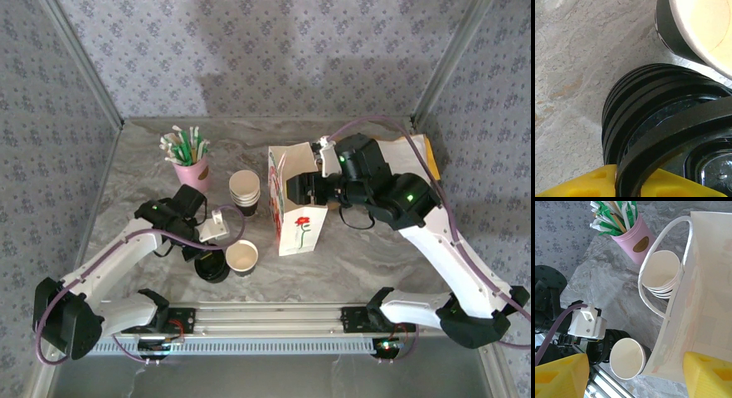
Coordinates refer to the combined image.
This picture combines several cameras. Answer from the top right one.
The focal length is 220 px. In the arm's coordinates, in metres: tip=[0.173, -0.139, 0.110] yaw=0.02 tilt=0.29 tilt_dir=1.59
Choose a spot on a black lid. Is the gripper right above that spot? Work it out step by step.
Black lid: pixel (708, 124)
Where the gripper would land: (626, 177)
Error right in the picture: about 0.023 m
Error up in the picture: about 0.032 m
Picture right, in the arm's axes = (cos(yaw), sin(yaw)) = (cos(0.02), sin(0.02)) = (1.000, 0.020)
Picture up, in the arm's axes = (-sin(yaw), cos(yaw)) = (-0.020, 1.000)
Move = error right * picture right + error up * picture up = 0.023 * (1.000, 0.020) + 0.032 * (-0.020, 1.000) = (0.022, 0.032) m
New position = tip + move = (0.173, -0.139) + (0.022, 0.032) = (0.195, -0.107) m
Length of the move = sqrt(0.022^2 + 0.032^2) = 0.039 m
Lined up (within 0.02 m)? 0.039 >= 0.02, so no
